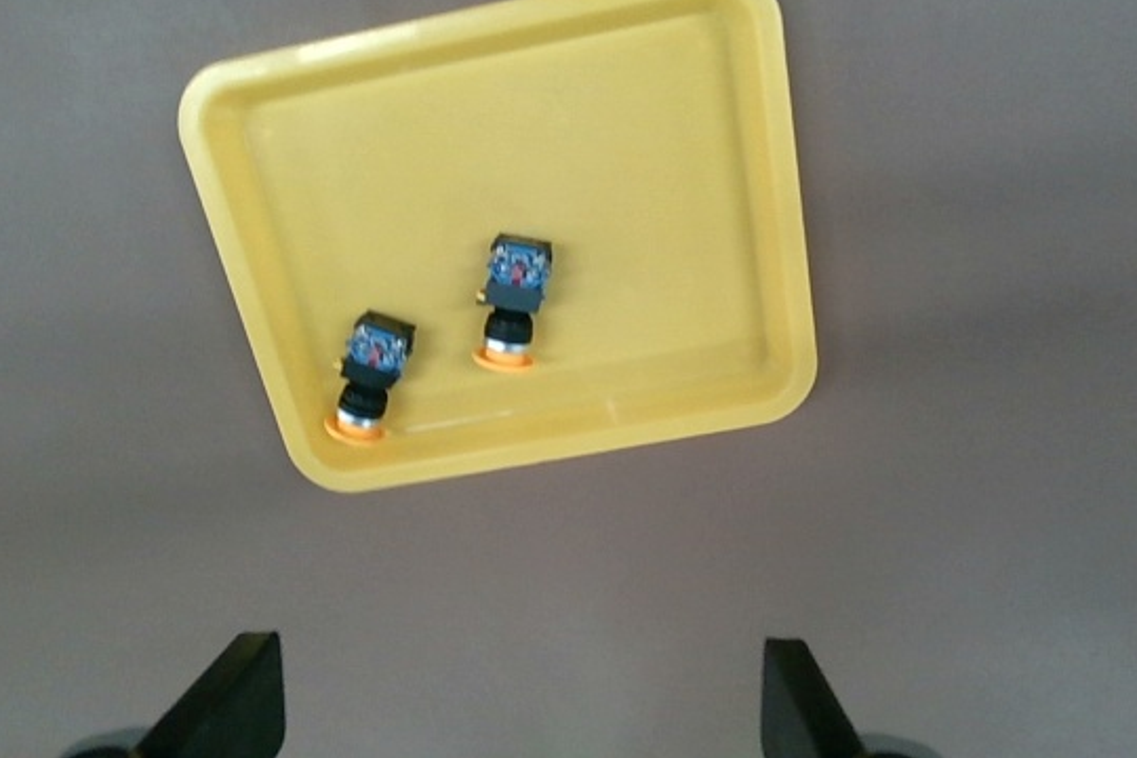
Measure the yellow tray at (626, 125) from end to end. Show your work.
Physical size: about 33.7 cm
Endpoints: (232, 294), (798, 179)
Size in the image = sqrt((798 - 232)^2 + (294 - 179)^2) = 578 px
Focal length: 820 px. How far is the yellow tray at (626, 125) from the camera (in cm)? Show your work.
Depth = focal length * physical size / size in the image = 820 * 33.7 / 578 = 47.8 cm
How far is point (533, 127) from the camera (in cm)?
47.3
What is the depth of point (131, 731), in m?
0.617
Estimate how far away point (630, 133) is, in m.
0.473
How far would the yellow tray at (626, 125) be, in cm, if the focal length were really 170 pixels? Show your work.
Depth = focal length * physical size / size in the image = 170 * 33.7 / 578 = 9.9 cm
